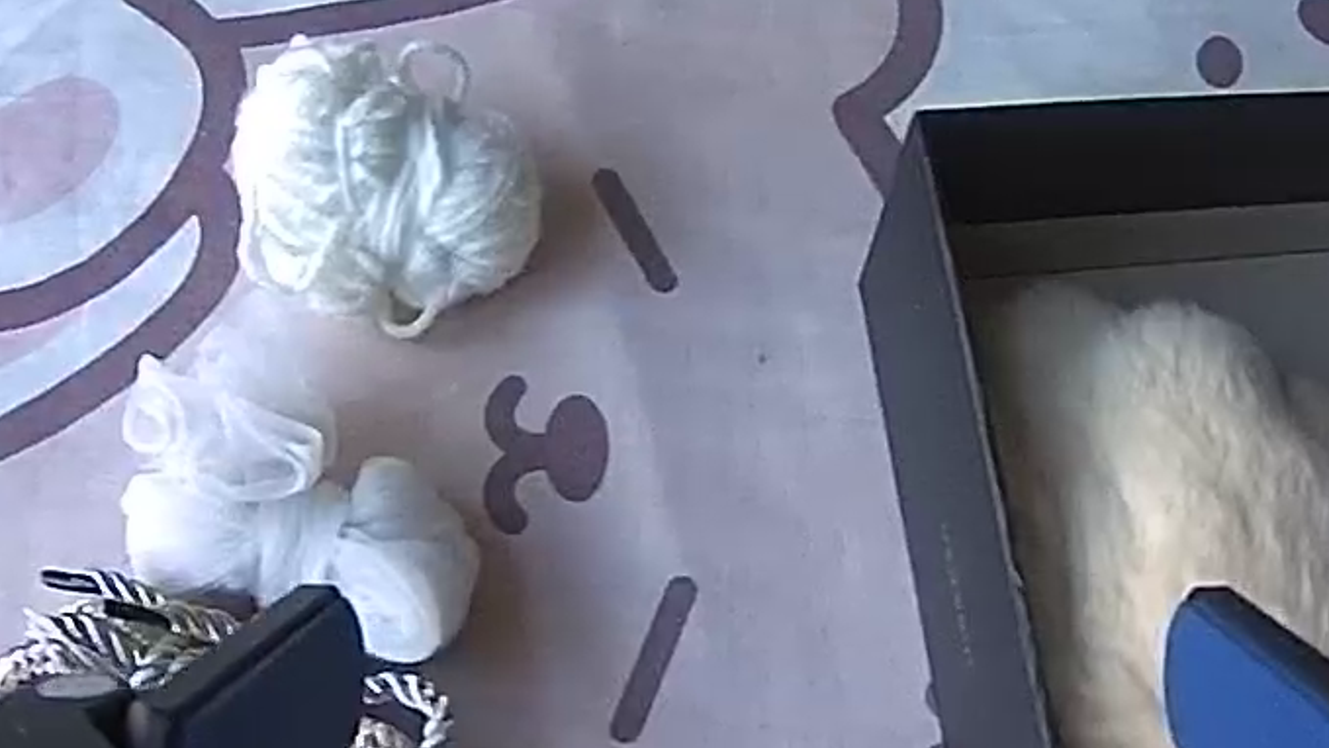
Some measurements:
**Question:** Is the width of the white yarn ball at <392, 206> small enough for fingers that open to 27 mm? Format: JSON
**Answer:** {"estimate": false}

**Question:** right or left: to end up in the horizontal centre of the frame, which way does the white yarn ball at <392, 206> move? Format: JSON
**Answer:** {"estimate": "right"}

